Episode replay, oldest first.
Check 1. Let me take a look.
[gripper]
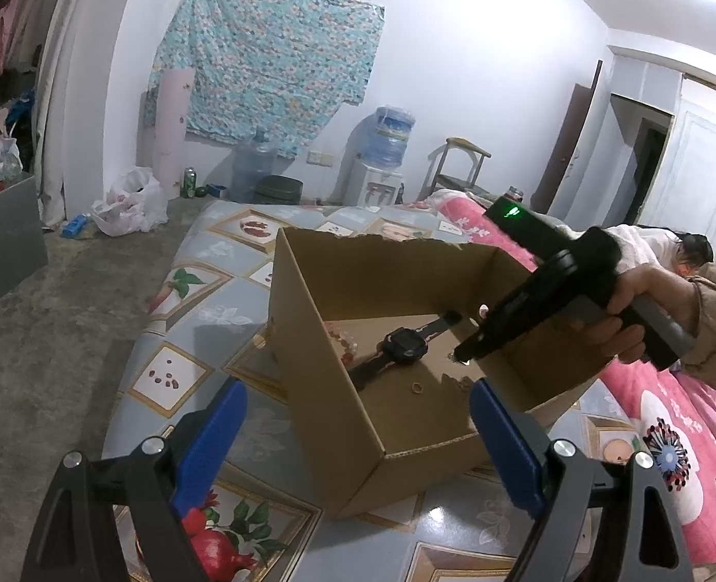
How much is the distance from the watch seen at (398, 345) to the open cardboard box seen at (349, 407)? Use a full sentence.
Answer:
A string stretched from the watch seen at (398, 345) to the open cardboard box seen at (349, 407) would measure 19.4 cm.
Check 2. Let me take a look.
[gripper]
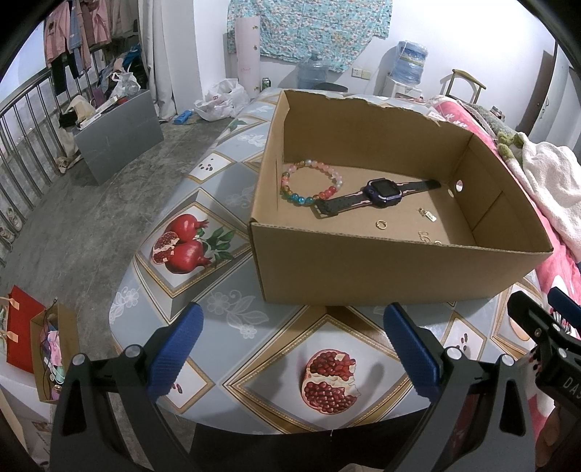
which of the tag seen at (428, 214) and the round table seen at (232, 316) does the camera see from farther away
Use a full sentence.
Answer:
Given the tag seen at (428, 214) and the round table seen at (232, 316), the farther one from the lens is the tag.
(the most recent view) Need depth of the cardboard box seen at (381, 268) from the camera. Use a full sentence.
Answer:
The distance between the lens and the cardboard box seen at (381, 268) is 13.3 cm.
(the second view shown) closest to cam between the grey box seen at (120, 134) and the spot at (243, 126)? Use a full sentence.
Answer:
In the depth comparison of the grey box seen at (120, 134) and the spot at (243, 126), the closer one is the spot at (243, 126).
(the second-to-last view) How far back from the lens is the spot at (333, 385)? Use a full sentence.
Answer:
In camera coordinates, the spot at (333, 385) has a depth of 16.2 cm.
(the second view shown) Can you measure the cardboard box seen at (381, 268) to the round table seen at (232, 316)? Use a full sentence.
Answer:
The vector from the cardboard box seen at (381, 268) to the round table seen at (232, 316) has a length of 13.4 cm.
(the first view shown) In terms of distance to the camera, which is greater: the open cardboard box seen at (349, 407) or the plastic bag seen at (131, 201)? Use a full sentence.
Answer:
Given the open cardboard box seen at (349, 407) and the plastic bag seen at (131, 201), the farther one from the lens is the plastic bag.
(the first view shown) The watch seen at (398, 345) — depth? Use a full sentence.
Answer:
Measured from the camera, the watch seen at (398, 345) is 33.2 cm away.
